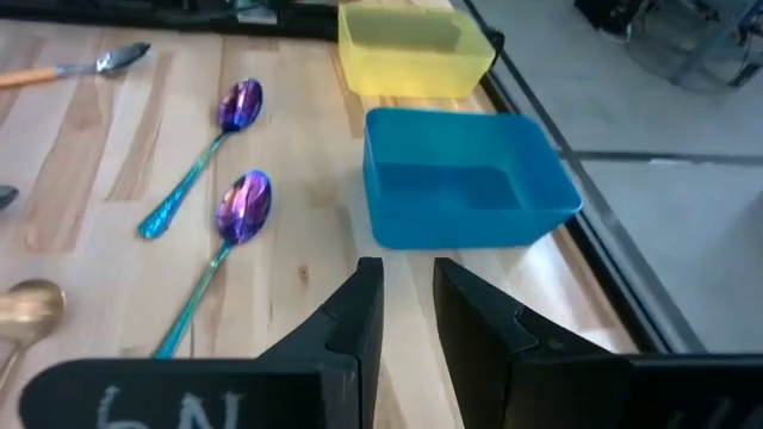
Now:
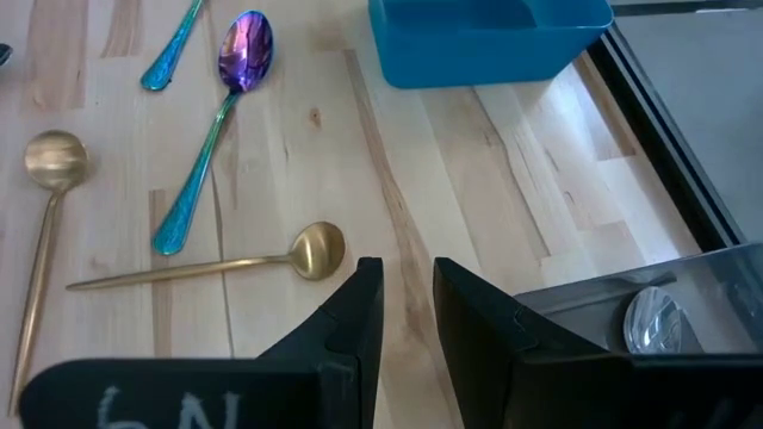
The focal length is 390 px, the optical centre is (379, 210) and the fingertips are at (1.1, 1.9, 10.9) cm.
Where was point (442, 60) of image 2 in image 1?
[429, 228]
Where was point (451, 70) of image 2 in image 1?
[436, 236]
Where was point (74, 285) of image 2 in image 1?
out of view
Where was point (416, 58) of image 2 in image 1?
[405, 226]
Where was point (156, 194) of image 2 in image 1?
[128, 351]
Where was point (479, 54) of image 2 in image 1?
[463, 225]
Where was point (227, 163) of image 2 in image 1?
[209, 320]
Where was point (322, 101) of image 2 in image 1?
[312, 258]
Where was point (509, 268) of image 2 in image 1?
out of view
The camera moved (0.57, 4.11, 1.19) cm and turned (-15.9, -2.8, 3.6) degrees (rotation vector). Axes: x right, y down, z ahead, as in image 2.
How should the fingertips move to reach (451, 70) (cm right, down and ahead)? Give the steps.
Match in image 1: (436, 236)
Lens distortion: small
Without the rotation = (436, 236) rotated by (15.9, 2.8, -3.6) degrees = (455, 122)
Shift in y = 122 - 70 = 52 px
Pixels from centre = 122 - 210 = -88 px
Depth = (focal length · move down - pixels from centre · move ahead) / shift = (390 · 4.11 - (-88) · 1.19) / 52 = (1602.9 - (-104.72)) / 52 = 1707.62 / 52 = 32.8 cm
Right of the camera = (x - centre x) · depth / focal length = (451 - 379) · 32.8 / 390 = 6.1 cm
Down from the camera = (y - centre y) · depth / focal length = (70 - 210) · 32.8 / 390 = -11.8 cm
From the fingertips = (right, down, depth) - fingertips = (6.1, -11.8, 32.8) - (1.1, 1.9, 10.9) = (5.0, -13.7, 21.9) cm
Would closing now pinch that exact spot? no
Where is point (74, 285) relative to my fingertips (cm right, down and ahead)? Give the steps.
Match in image 1: out of view, so can't triangulate
Estimated depth ≈ 24.3 cm
Right of the camera ≈ -19.3 cm
Down from the camera ≈ 4.8 cm
From the fingertips = (right, down, depth) - fingertips = (-19.3, 4.8, 24.3) - (1.1, 1.9, 10.9) = (-20.4, 2.9, 13.4) cm
Would closing now pinch that exact spot? no
